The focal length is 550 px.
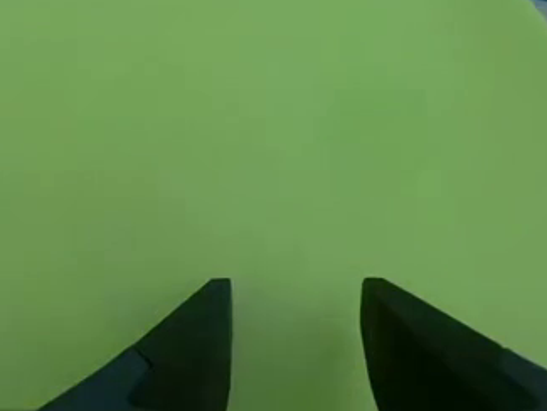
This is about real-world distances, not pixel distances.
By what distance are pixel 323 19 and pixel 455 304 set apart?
81 mm

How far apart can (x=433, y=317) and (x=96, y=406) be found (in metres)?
0.052

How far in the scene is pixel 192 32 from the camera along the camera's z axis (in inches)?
5.40

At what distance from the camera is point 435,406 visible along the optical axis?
74 mm

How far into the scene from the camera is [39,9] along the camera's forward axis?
0.422 feet

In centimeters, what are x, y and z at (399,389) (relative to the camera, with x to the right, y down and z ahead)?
(2.0, 2.9, 8.6)

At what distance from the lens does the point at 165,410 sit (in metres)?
0.060

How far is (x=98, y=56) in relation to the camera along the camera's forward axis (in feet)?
0.423

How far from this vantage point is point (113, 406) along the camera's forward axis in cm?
5.7

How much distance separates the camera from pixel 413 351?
80mm

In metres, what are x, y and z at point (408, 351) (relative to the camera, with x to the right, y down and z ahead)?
(0.020, 0.022, 0.082)

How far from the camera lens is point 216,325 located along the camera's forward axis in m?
0.084

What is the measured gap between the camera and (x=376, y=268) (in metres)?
0.130

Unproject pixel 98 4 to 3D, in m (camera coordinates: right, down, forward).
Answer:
(-0.044, -0.050, 0.133)
